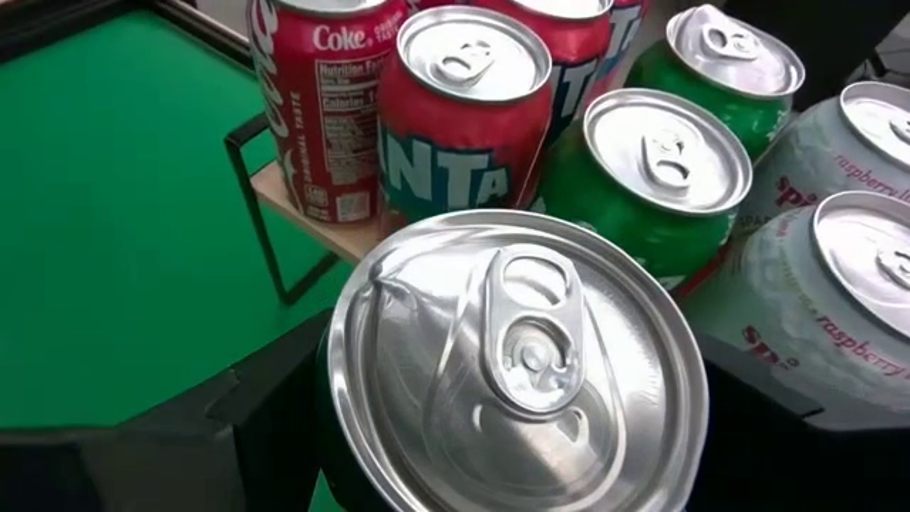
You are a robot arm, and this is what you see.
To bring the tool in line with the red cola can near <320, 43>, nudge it left.
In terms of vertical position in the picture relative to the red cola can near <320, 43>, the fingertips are further down.
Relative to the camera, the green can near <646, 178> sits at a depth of 132 millimeters.
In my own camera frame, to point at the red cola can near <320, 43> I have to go up.
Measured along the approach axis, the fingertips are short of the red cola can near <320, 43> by 87 millimeters.
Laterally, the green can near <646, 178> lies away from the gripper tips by 45 millimeters right.
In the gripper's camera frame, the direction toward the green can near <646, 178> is up.
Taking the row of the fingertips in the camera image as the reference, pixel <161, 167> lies above it.
